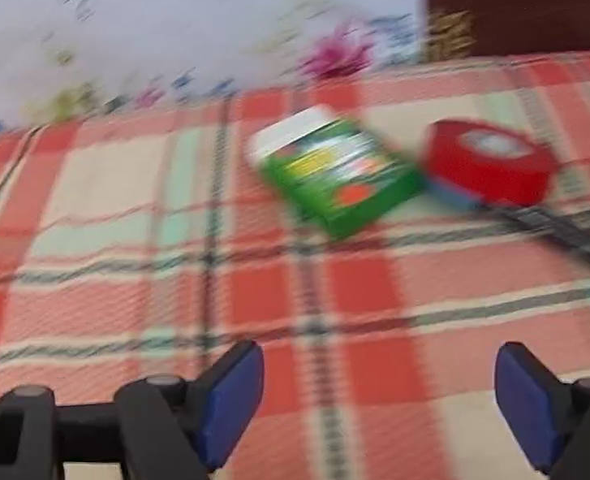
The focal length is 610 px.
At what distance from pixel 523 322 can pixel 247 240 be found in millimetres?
131

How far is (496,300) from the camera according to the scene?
0.246m

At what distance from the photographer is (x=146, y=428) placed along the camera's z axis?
8.6cm

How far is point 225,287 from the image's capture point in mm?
268

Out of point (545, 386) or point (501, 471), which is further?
point (501, 471)

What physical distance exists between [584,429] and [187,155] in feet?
0.964

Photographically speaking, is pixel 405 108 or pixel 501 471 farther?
pixel 405 108

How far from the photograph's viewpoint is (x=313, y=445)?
0.208m

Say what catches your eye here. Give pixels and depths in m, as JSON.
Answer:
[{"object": "dark pen", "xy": [572, 242], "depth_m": 0.256}, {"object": "plaid cloth", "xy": [70, 274], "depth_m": 0.283}, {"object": "red tape roll", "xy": [487, 162], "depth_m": 0.263}]

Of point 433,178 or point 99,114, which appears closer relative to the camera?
point 433,178

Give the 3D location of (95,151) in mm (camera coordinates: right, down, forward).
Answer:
(-125, -53, 361)

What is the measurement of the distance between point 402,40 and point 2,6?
10.87 inches

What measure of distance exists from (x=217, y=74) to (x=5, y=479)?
364mm

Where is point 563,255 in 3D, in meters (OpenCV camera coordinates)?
(0.122, 0.008, 0.259)

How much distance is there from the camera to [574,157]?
1.004ft

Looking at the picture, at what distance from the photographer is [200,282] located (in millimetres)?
272

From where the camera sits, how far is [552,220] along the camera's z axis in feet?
0.860

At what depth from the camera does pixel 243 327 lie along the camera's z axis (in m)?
0.251
